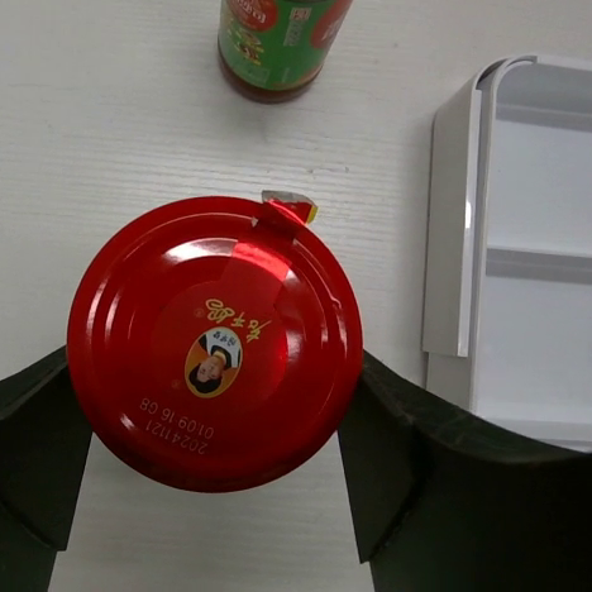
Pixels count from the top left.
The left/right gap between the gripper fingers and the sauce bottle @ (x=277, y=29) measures 0.021 m right.
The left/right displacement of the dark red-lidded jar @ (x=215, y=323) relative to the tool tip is 0.002 m right.
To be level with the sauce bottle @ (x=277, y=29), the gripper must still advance 0.114 m.
